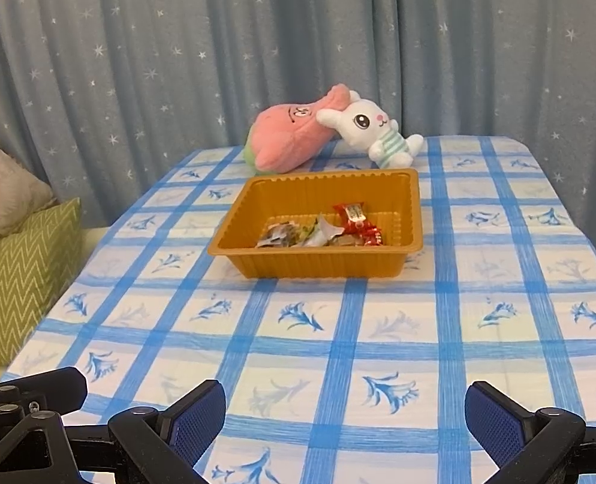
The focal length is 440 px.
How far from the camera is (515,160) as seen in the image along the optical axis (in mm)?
810

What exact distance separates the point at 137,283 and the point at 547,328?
1.818 feet

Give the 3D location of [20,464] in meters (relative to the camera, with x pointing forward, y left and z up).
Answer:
(0.069, 0.057, -0.042)

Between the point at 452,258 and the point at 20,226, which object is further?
the point at 20,226

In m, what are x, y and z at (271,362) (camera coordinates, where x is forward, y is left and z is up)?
(0.470, 0.030, -0.129)

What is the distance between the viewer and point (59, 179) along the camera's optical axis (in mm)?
1295

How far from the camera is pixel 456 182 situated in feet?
2.49

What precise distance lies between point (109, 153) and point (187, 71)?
357mm

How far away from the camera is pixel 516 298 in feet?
1.60

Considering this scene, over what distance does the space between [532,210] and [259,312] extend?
1.482 ft

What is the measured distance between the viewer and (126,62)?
1063mm

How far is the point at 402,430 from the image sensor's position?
14.45 inches

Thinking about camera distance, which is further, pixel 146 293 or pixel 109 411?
pixel 146 293

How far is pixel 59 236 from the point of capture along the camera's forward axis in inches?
42.47

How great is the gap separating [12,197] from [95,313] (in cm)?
85.4

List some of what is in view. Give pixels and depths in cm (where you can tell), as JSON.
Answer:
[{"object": "white bunny plush", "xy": [374, 129], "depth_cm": 76.6}, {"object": "orange tray", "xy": [250, 249]}, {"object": "table", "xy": [346, 338], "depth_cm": 48.3}, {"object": "pink plush", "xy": [286, 138], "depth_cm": 81.4}]

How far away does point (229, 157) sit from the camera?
1029 mm
